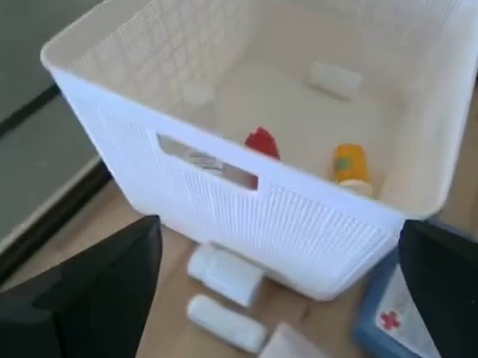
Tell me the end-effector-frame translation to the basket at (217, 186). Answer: In the gripper frame, the offset from the fingertips to the basket at (217, 186) is 31 mm to the left, 57 mm down and 168 mm forward.
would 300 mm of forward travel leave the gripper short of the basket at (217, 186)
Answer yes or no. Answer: No
